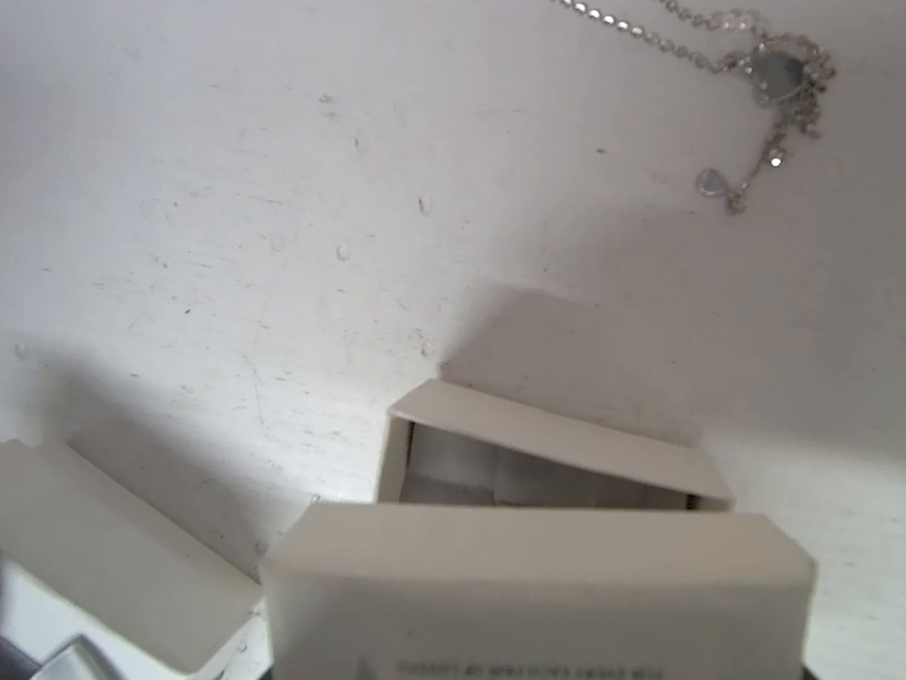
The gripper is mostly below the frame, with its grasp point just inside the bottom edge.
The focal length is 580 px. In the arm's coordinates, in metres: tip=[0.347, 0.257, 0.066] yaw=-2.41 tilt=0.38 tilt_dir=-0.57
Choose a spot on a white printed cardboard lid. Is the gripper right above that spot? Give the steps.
White printed cardboard lid: pixel (539, 637)
Going straight down, the gripper lands at: (541, 672)
Offset right in the picture ≈ 0.003 m
Offset up in the picture ≈ 0.019 m
Picture right, in the arm's axes = (cos(yaw), sin(yaw)) = (cos(-2.41), sin(-2.41)) = (-0.744, -0.668)
Picture up, in the arm's axes = (-sin(yaw), cos(yaw)) = (0.668, -0.744)
Move = offset right × picture right + offset up × picture up = 0.003 × (-0.744, -0.668) + 0.019 × (0.668, -0.744) = (0.010, -0.016) m
New position = tip + move = (0.347, 0.257) + (0.010, -0.016) = (0.357, 0.241) m
Distance to move = √(0.010² + (-0.016)²) = 0.019 m
Lined up (within 0.02 m)? 0.019 < 0.02, so yes
